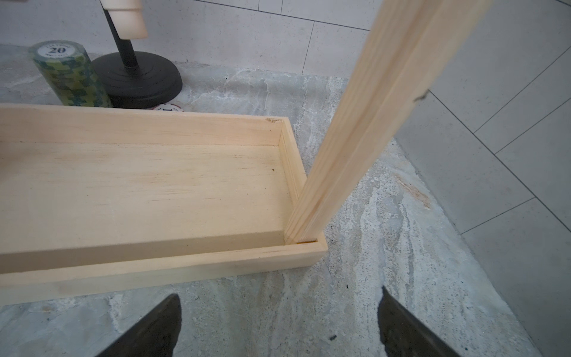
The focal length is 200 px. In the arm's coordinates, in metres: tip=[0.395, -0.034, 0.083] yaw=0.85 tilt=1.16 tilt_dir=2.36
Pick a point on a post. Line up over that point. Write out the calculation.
Post: at (419, 32)
Going straight down, the gripper lands at: (263, 326)
Gap right in the picture: about 0.023 m
Gap up in the picture: about 0.045 m
Picture right, in the arm's axes = (cos(yaw), sin(yaw)) = (cos(0.85), sin(0.85)) = (0.660, 0.751)
Picture up, in the arm's axes = (-sin(yaw), cos(yaw)) = (-0.751, 0.660)
Move = gap right * picture right + gap up * picture up = 0.023 * (0.660, 0.751) + 0.045 * (-0.751, 0.660) = (-0.019, 0.047) m
Goal = tip + move = (0.395, -0.034) + (-0.019, 0.047) = (0.376, 0.013) m
Length of the move = sqrt((-0.019)^2 + 0.047^2) = 0.051 m
Lined up to begin with (within 0.02 m)? 0.051 >= 0.02, so no
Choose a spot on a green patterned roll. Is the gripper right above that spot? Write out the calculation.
Green patterned roll: at (60, 58)
Going straight down, the gripper lands at: (263, 326)
Gap right in the picture: about -0.196 m
Gap up in the picture: about 0.170 m
Picture right, in the arm's axes = (cos(yaw), sin(yaw)) = (cos(0.85), sin(0.85)) = (0.660, 0.751)
Picture up, in the arm's axes = (-sin(yaw), cos(yaw)) = (-0.751, 0.660)
Move = gap right * picture right + gap up * picture up = -0.196 * (0.660, 0.751) + 0.170 * (-0.751, 0.660) = (-0.257, -0.035) m
Goal = tip + move = (0.395, -0.034) + (-0.257, -0.035) = (0.138, -0.069) m
Length of the move = sqrt((-0.257)^2 + (-0.035)^2) = 0.259 m
Lined up (within 0.02 m)? 0.259 >= 0.02, so no
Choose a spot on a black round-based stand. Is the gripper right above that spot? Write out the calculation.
Black round-based stand: at (139, 77)
Going straight down, the gripper lands at: (263, 326)
Gap right in the picture: about -0.181 m
Gap up in the picture: about 0.251 m
Picture right, in the arm's axes = (cos(yaw), sin(yaw)) = (cos(0.85), sin(0.85)) = (0.660, 0.751)
Picture up, in the arm's axes = (-sin(yaw), cos(yaw)) = (-0.751, 0.660)
Move = gap right * picture right + gap up * picture up = -0.181 * (0.660, 0.751) + 0.251 * (-0.751, 0.660) = (-0.308, 0.030) m
Goal = tip + move = (0.395, -0.034) + (-0.308, 0.030) = (0.087, -0.004) m
Length of the move = sqrt((-0.308)^2 + 0.030^2) = 0.309 m
Lined up (within 0.02 m)? 0.309 >= 0.02, so no
